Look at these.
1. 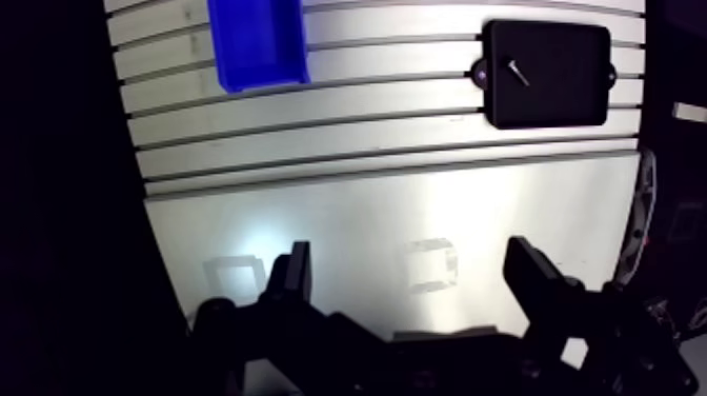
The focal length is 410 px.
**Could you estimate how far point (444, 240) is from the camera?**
59 cm.

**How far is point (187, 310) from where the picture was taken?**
64 cm.

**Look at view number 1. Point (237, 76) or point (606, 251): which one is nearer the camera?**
Point (237, 76).

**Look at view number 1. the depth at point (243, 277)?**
61 cm.

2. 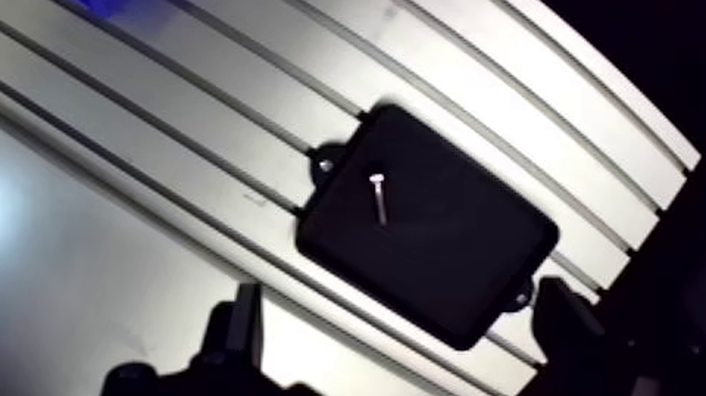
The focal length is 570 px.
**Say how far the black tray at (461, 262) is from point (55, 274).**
38 cm.

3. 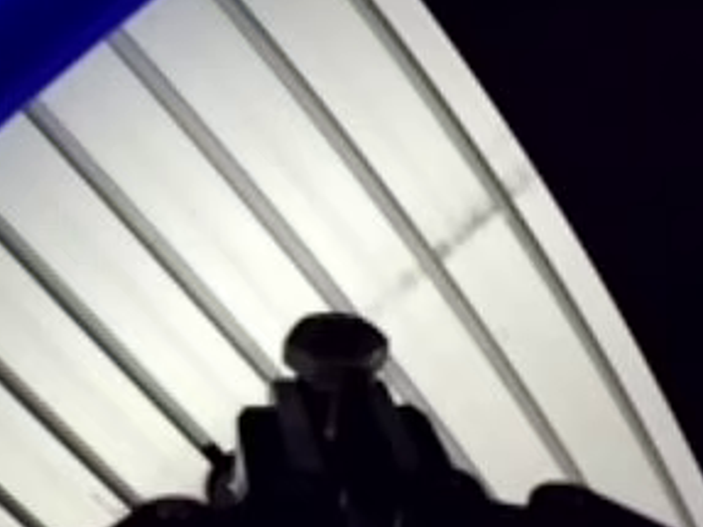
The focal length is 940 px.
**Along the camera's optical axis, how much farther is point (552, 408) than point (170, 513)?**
41 cm.

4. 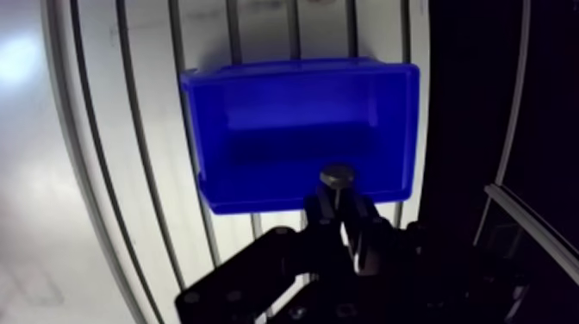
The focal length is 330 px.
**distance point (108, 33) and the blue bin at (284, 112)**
18 cm.

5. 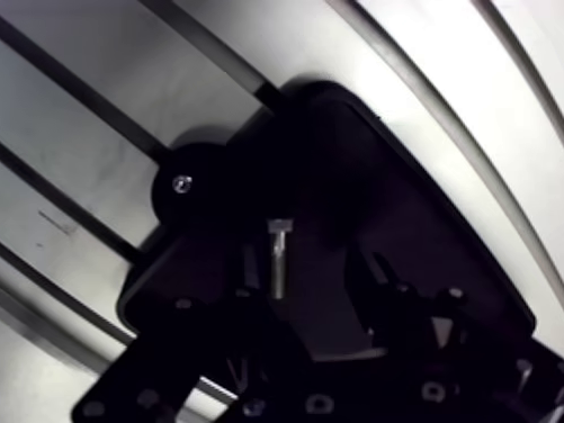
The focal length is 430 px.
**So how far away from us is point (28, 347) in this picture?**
21 cm.

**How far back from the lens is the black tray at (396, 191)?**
19 cm.

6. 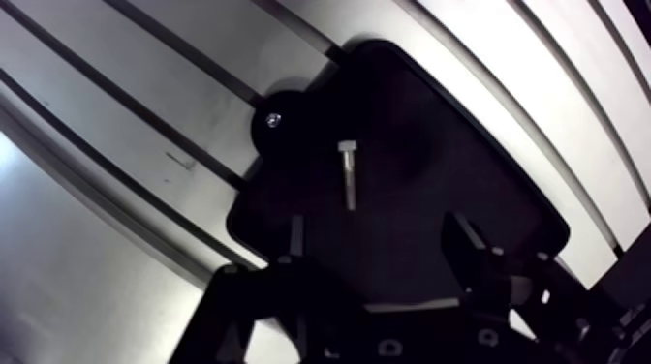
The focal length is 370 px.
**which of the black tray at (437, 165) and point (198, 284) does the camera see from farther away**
Point (198, 284).

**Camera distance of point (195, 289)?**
26 cm.

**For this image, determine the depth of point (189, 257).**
26 cm.

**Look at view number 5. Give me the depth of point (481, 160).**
20 cm.

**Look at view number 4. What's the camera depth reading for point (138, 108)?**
29 cm.

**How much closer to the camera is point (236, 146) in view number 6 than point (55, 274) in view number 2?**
26 cm.

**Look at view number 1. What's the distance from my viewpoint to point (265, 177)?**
55 cm.

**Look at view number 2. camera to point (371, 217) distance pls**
49 cm.

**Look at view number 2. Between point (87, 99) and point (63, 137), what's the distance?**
4 cm.

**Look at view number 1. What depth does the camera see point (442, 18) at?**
47 cm.

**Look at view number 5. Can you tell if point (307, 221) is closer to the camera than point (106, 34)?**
No.

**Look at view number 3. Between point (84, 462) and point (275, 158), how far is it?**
19 cm.

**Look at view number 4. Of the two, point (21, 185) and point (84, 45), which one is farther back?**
Point (21, 185).

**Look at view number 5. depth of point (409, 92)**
18 cm.

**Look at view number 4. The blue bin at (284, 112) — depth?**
29 cm.

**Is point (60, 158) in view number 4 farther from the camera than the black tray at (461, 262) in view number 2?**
No.

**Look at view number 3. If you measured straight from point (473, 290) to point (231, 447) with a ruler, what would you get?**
15 cm.

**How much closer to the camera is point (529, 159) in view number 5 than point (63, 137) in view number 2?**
26 cm.

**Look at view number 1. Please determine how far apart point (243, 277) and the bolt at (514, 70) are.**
50 cm.

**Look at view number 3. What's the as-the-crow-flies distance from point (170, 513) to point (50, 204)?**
32 cm.

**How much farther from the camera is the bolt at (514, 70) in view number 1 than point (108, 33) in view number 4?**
22 cm.

